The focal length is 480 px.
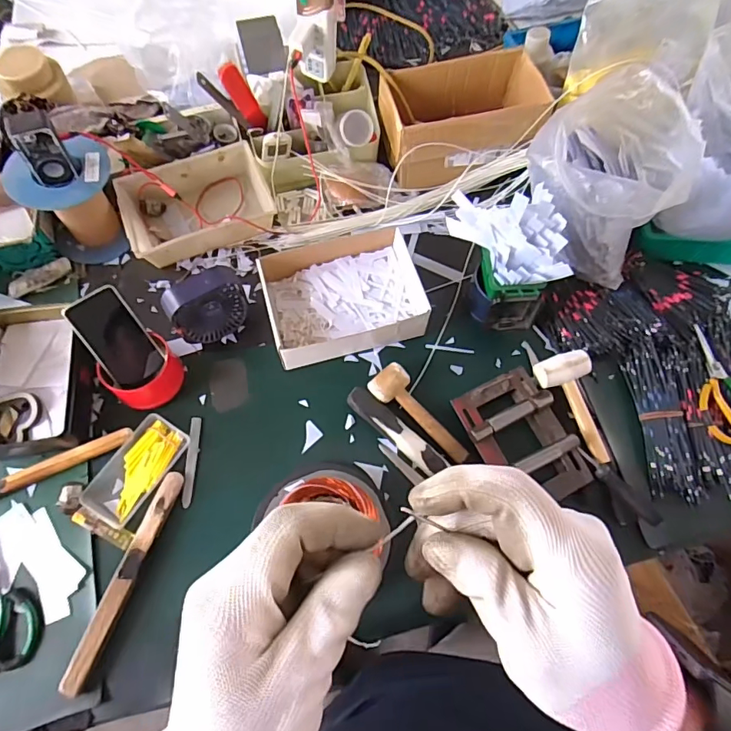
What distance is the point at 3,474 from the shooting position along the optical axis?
0.702 m

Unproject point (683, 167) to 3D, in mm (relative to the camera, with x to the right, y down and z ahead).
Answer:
(461, -286, 689)

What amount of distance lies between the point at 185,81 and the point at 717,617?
180.2 centimetres

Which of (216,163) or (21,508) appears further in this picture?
(216,163)

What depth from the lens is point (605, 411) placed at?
0.751m

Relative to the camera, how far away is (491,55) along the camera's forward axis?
875 mm

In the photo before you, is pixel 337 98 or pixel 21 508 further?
pixel 337 98

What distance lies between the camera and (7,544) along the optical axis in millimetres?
657

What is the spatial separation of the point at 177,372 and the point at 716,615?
1487mm

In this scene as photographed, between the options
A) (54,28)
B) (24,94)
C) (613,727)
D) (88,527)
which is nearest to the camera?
(613,727)

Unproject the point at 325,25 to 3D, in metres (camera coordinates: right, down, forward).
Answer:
(-0.063, -0.537, 0.752)

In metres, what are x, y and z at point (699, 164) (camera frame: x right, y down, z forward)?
(0.480, -0.288, 0.682)

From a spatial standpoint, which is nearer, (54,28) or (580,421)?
(580,421)

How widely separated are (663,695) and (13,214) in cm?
103.3

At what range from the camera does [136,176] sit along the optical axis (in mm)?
839

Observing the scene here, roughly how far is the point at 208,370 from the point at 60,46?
0.852m

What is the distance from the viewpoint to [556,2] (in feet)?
3.573

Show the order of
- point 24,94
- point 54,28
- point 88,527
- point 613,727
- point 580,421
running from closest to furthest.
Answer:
point 613,727, point 88,527, point 580,421, point 24,94, point 54,28

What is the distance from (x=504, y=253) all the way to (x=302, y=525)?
0.583 meters

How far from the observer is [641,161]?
0.724 metres

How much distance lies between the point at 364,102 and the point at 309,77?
0.357 ft

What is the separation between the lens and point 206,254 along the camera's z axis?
0.853 meters

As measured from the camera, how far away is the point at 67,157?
0.717m
